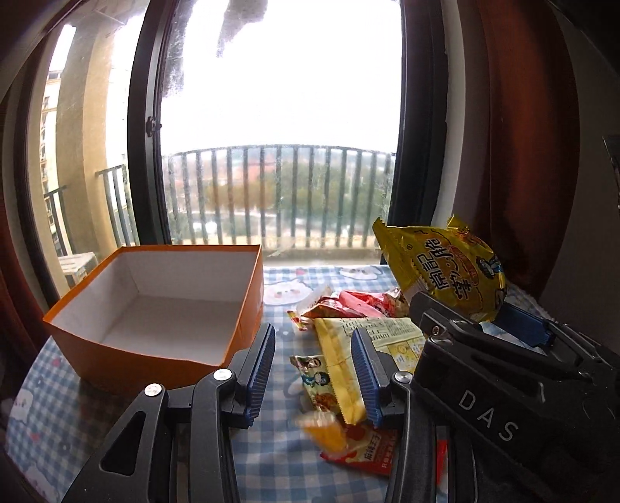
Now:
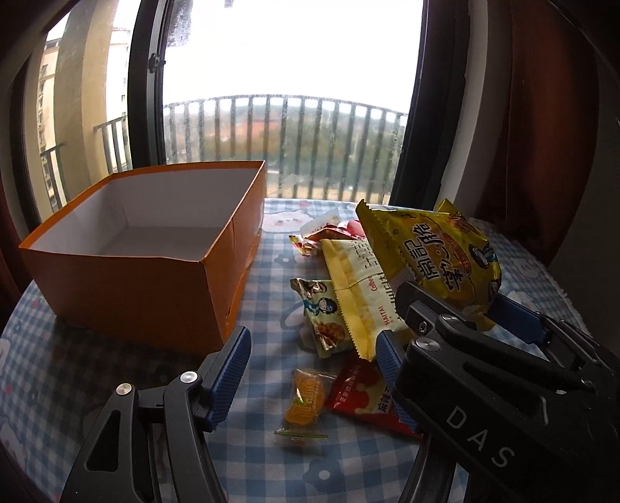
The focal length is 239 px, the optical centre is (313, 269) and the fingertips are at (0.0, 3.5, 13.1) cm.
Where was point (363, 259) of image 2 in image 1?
[350, 338]
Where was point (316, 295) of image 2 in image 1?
[312, 369]
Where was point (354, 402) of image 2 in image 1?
[345, 454]
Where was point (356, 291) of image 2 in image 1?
[344, 367]
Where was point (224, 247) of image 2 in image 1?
[235, 344]
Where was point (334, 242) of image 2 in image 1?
[326, 320]
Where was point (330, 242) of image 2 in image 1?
[322, 321]
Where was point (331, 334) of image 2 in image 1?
[325, 402]
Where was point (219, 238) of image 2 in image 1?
[231, 342]
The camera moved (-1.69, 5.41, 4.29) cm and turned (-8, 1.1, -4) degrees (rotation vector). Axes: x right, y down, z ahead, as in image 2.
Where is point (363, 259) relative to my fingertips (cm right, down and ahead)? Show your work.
Match in image 1: (350, 338)
Lens distortion: small
Corrected for the turn = (350, 338) rotated by (8, -1.1, 4) degrees = (341, 305)
Shift in y = 305 - 259 = 46 px
Pixels from centre = 305 - 269 = 36 px
Depth = (focal length * move down - pixels from centre * move ahead) / shift = (239 * 5.41 - 36 * 4.29) / 46 = (1292.99 - 154.44) / 46 = 1138.55 / 46 = 24.8 cm
Right of the camera = (x - centre x) * depth / focal length = (363 - 313) * 24.8 / 239 = 5.2 cm
Down from the camera = (y - centre y) * depth / focal length = (259 - 269) * 24.8 / 239 = -1.0 cm
From the fingertips = (right, down, depth) - fingertips = (5.2, -1.0, 24.8) - (0.0, 3.5, 13.1) = (5.2, -4.5, 11.7) cm
Would closing now pinch that exact spot? no
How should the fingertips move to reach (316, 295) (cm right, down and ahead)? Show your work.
Match in image 1: (312, 369)
Lens distortion: too large to triangulate
Depth ~ 24.0 cm
Right of the camera = (x - centre x) * depth / focal length = (316 - 313) * 24.0 / 239 = 0.3 cm
Down from the camera = (y - centre y) * depth / focal length = (295 - 269) * 24.0 / 239 = 2.6 cm
From the fingertips = (right, down, depth) - fingertips = (0.3, 2.6, 24.0) - (0.0, 3.5, 13.1) = (0.3, -0.9, 10.9) cm
Would closing now pinch that exact spot? no
